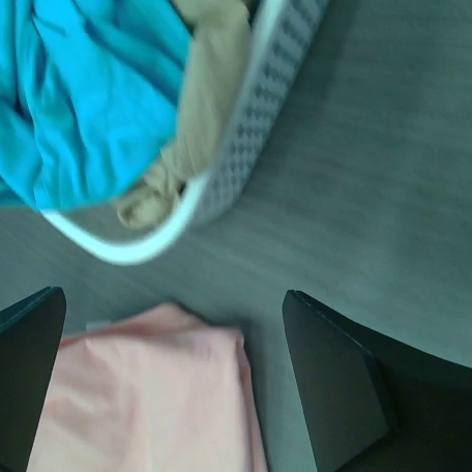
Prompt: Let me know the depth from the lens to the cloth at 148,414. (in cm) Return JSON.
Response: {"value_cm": 37.7}

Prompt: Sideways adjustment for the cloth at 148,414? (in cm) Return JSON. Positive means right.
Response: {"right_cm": -2.5}

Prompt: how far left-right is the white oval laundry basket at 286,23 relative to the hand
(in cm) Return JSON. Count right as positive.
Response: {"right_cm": 5.3}

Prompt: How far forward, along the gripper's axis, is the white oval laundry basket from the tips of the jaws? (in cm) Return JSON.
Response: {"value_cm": 11.9}

